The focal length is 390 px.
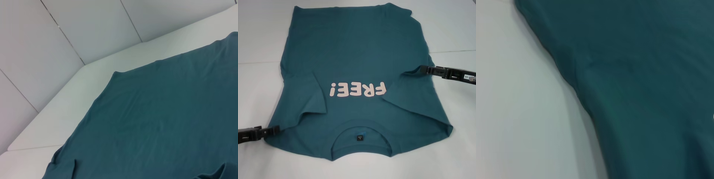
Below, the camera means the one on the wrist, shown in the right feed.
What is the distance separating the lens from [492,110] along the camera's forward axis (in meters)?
0.249

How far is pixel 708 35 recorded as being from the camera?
54.7 cm

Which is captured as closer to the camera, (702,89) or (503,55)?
(503,55)

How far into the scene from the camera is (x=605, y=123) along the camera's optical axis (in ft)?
0.930

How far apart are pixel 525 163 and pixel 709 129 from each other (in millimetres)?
197

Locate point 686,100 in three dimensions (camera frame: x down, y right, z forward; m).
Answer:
(0.011, 0.089, 0.380)

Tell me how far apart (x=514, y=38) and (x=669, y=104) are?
0.498 feet

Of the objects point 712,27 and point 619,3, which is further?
point 712,27

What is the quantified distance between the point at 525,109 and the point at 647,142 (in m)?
0.098

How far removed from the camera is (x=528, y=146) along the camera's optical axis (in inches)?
9.46

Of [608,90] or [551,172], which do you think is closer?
[551,172]

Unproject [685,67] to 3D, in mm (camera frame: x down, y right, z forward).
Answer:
(-25, 100, 436)

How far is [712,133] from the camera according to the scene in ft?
1.170

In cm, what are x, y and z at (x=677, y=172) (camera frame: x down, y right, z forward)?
(6.2, 6.1, 28.8)

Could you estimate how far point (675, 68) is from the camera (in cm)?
42.3

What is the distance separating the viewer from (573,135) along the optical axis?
26.7 centimetres

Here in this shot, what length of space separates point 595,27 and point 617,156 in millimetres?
180

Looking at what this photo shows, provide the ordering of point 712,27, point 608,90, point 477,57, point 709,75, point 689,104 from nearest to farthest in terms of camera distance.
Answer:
point 477,57 → point 608,90 → point 689,104 → point 709,75 → point 712,27

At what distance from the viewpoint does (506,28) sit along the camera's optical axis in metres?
0.328

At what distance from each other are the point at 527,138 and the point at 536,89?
5.2 cm

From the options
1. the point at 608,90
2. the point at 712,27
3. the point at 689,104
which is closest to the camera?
the point at 608,90

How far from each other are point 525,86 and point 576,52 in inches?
3.02

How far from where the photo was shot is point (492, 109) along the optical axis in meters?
0.250
